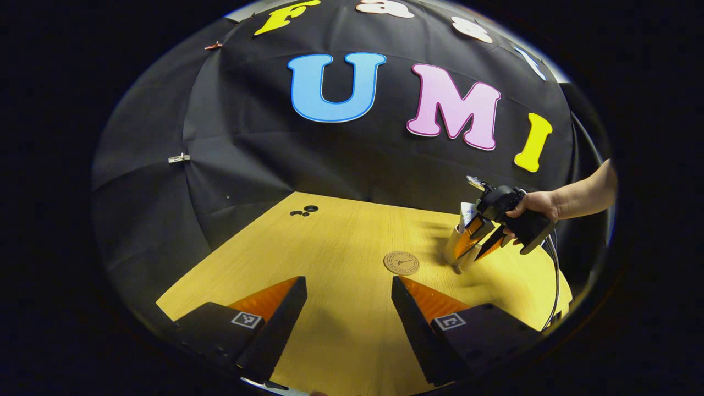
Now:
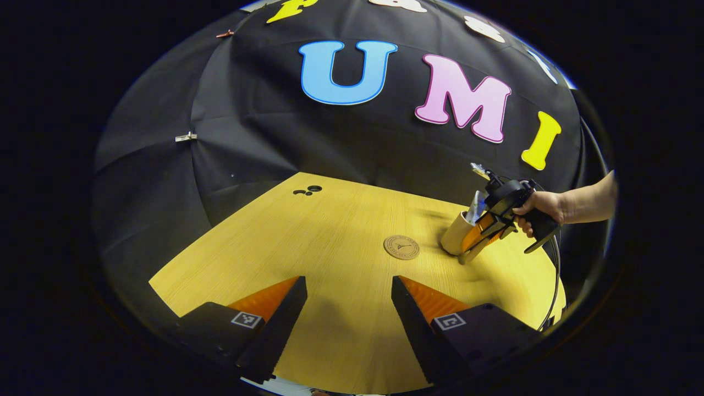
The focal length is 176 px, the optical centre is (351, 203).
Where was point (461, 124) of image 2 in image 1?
[453, 135]
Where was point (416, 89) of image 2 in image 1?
[406, 102]
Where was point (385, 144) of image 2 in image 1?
[379, 159]
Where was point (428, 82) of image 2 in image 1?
[418, 93]
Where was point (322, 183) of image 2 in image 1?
[318, 203]
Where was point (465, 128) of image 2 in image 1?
[457, 138]
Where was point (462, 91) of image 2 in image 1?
[452, 100]
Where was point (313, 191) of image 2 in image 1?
[310, 211]
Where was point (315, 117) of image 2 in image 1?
[308, 135]
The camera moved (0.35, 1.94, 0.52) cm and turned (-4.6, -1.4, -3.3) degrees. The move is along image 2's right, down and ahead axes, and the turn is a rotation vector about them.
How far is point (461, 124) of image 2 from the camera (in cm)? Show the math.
Match in image 1: (453, 135)
Lens distortion: too large to triangulate
Depth by eye ≈ 47.4 cm
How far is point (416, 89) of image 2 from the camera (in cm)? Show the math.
Match in image 1: (406, 102)
Lens distortion: too large to triangulate
Depth by eye ≈ 43.7 cm
